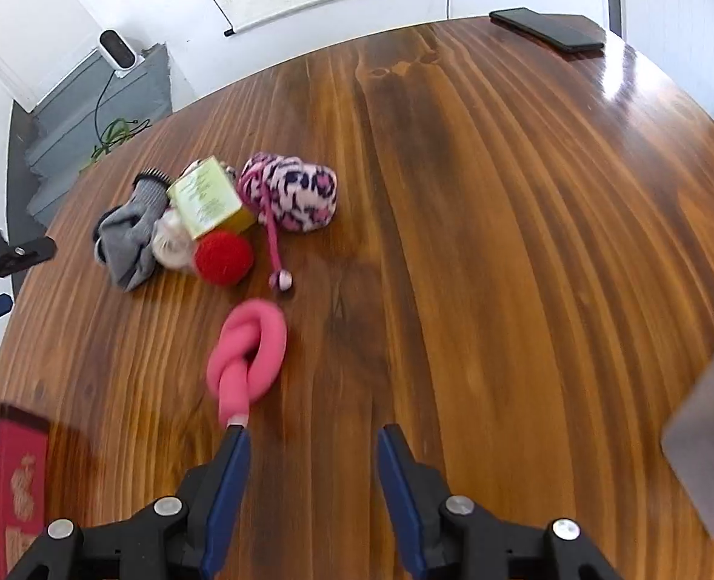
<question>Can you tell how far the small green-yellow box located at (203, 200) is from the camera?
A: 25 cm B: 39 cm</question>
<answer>A</answer>
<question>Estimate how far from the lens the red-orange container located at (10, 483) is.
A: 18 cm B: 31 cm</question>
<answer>A</answer>
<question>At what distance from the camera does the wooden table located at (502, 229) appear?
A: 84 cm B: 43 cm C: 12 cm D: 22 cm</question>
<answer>D</answer>
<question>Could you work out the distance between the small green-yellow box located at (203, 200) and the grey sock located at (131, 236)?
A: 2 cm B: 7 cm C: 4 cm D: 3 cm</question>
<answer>B</answer>
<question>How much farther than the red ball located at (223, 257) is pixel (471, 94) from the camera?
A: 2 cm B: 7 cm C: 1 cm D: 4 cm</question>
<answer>B</answer>
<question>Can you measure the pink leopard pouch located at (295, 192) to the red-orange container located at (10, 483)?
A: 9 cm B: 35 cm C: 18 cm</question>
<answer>B</answer>
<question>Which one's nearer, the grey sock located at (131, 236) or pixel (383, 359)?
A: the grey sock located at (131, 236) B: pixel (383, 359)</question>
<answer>B</answer>
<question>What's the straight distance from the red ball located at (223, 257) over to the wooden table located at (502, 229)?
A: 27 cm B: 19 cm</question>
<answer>B</answer>
